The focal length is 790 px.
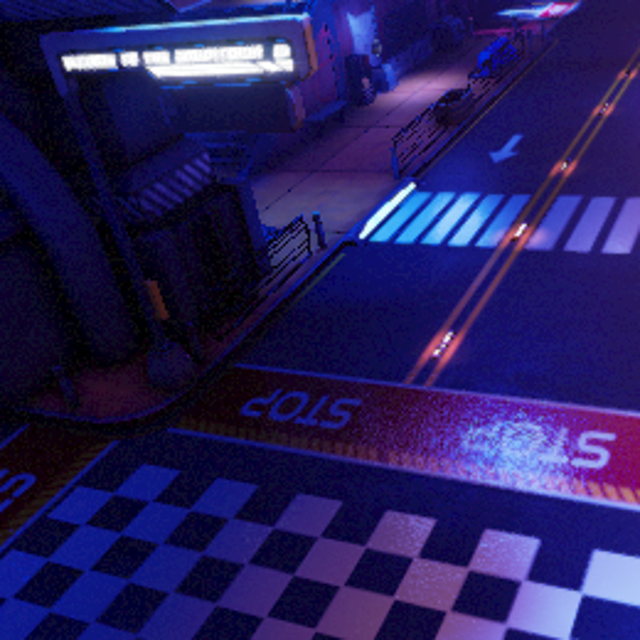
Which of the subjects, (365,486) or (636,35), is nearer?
(365,486)

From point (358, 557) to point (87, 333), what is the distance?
9.72 meters

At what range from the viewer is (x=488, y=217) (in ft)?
78.6

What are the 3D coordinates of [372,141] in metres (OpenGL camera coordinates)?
(2.27, 6.70, -31.90)

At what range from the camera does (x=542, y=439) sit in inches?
566

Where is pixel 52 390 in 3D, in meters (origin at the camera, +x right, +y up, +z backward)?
(-6.13, -1.79, -19.31)

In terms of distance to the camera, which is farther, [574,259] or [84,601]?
[574,259]

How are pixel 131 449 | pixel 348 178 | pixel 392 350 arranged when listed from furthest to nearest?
pixel 348 178
pixel 392 350
pixel 131 449

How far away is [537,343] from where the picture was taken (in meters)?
17.3

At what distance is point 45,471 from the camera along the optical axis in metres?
16.7

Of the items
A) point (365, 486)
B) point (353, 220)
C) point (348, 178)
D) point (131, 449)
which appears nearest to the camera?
point (365, 486)

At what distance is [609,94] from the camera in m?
32.6

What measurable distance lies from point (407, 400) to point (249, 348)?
4.88m

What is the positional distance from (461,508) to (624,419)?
3825 millimetres

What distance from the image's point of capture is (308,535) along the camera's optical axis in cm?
1340

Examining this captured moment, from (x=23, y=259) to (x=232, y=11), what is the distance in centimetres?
2116

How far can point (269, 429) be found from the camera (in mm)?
16465

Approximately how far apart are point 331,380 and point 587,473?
638 centimetres

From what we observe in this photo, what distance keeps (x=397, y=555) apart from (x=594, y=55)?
32.9 metres

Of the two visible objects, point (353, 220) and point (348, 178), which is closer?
point (353, 220)

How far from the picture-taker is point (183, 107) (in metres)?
14.5

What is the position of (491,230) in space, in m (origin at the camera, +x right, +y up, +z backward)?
(5.10, 2.50, -23.14)

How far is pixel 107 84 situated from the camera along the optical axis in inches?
732
